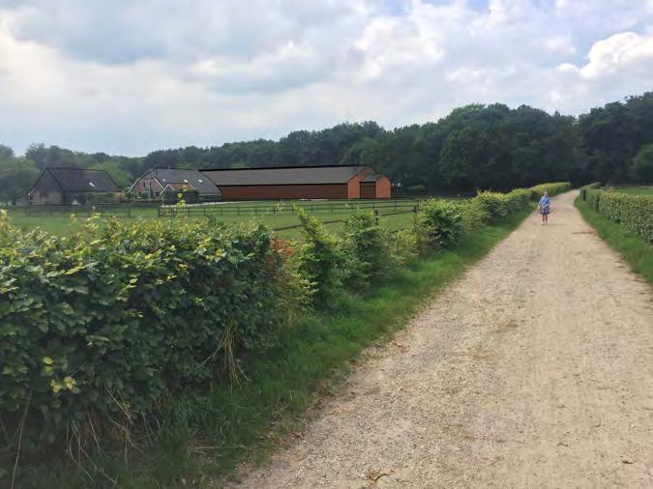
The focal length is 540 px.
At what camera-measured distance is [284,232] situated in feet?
68.6

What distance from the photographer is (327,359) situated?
5941 mm

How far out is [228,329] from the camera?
475cm

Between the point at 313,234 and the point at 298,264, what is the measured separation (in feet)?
2.42

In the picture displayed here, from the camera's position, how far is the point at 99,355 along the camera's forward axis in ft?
10.6

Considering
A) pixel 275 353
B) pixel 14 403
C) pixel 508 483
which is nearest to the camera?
pixel 14 403

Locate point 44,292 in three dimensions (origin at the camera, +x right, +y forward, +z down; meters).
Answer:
(-1.60, 3.08, 0.27)

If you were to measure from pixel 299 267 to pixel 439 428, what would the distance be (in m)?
3.54

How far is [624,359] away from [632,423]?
1.89 meters

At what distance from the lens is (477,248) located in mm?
16172

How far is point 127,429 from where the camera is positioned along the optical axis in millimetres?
3561

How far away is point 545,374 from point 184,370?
12.2 feet

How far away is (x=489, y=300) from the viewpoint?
9.63 meters

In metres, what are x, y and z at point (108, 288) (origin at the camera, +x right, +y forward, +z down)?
(-1.36, 3.39, 0.27)

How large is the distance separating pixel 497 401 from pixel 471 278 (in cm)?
716

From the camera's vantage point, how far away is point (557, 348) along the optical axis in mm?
6551

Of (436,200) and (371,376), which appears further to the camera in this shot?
(436,200)

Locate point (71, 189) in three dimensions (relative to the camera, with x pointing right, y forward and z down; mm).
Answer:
(-35025, 74438, -7496)

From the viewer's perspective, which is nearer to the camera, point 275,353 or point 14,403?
point 14,403

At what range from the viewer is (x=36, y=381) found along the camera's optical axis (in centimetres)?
297

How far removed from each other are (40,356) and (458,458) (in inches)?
112

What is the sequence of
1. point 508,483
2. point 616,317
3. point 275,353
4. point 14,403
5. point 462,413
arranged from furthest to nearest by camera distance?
point 616,317
point 275,353
point 462,413
point 508,483
point 14,403

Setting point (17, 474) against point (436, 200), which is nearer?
point (17, 474)
